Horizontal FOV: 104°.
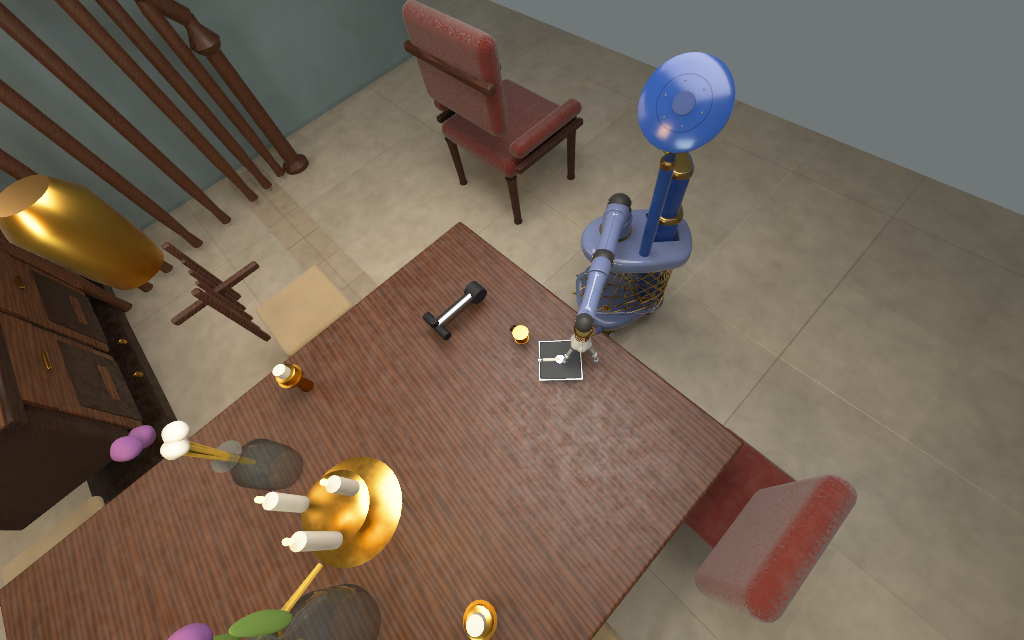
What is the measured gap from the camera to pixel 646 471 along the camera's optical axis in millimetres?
1532

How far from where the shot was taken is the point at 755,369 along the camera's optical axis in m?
2.44

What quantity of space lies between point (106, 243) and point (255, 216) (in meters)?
3.14

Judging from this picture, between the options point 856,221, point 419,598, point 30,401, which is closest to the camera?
point 419,598

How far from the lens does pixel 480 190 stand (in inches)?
135.01

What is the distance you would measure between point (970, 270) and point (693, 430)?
251.9cm

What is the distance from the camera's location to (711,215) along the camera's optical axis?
300.8cm

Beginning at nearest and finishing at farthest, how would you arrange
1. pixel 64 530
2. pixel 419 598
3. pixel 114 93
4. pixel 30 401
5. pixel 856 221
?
1. pixel 419 598
2. pixel 30 401
3. pixel 64 530
4. pixel 856 221
5. pixel 114 93

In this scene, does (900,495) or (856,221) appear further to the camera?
(856,221)

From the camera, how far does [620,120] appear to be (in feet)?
11.86

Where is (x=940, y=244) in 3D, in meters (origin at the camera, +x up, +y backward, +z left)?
(0.499, -2.667, -2.833)

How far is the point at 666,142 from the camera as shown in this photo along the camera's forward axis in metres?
1.31

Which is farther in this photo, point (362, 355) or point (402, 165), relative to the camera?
point (402, 165)

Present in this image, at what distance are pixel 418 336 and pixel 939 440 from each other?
2787 mm

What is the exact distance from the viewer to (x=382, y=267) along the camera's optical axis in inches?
124.96

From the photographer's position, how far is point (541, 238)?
3.11m

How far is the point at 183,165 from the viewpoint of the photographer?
12.009ft

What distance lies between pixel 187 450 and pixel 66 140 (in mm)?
2732

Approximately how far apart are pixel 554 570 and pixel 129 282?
153.1 centimetres

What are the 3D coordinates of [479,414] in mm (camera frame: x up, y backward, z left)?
(-402, -1717, 138)

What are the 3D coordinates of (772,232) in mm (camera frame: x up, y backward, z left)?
(623, -2873, -1855)

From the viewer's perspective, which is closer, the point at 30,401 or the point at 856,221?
the point at 30,401

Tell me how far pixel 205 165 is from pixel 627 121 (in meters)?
3.92
